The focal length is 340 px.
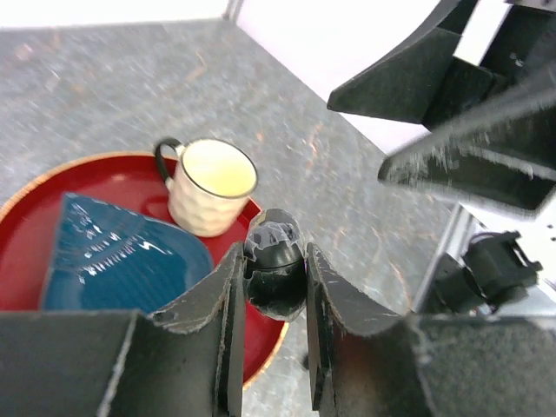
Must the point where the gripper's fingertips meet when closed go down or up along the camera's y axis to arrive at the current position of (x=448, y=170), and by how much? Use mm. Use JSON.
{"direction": "up", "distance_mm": 37}

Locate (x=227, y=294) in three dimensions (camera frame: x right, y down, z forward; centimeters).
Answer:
(-1.5, 2.3, 9.3)

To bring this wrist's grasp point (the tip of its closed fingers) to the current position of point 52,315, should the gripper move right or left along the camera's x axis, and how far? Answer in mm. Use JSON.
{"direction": "left", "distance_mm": 22}

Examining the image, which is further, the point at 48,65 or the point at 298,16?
the point at 298,16

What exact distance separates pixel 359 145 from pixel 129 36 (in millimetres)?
493

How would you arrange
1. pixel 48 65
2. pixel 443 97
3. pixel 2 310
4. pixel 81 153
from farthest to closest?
pixel 48 65, pixel 81 153, pixel 2 310, pixel 443 97

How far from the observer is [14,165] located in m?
0.370

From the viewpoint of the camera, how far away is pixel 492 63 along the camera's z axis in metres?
0.209

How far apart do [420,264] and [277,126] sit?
35.8cm

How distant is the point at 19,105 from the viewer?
0.419 m

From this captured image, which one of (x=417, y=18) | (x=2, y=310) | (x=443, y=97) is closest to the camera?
(x=443, y=97)

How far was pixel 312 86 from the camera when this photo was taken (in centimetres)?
82.1

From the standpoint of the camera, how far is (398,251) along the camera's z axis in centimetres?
58.0

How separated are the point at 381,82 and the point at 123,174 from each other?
1.082 ft

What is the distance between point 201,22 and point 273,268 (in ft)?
2.616

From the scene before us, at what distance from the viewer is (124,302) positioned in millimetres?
315

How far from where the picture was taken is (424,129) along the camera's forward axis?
2.396 ft

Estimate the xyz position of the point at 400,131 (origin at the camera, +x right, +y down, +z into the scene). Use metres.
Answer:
(0.263, -0.174, 0.756)

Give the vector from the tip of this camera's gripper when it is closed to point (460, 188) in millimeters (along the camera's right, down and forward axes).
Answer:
(88, -29, 15)

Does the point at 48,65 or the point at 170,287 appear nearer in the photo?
the point at 170,287

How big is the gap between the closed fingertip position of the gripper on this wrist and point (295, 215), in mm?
372

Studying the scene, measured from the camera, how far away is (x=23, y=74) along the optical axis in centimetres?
45.1

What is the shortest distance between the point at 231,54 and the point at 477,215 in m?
0.657

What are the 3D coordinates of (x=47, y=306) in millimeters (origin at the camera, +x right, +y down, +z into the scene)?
(-193, 79, 275)

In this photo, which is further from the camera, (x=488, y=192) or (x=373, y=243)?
(x=373, y=243)

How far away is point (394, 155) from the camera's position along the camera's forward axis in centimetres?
15.3

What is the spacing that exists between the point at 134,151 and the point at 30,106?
13.3cm
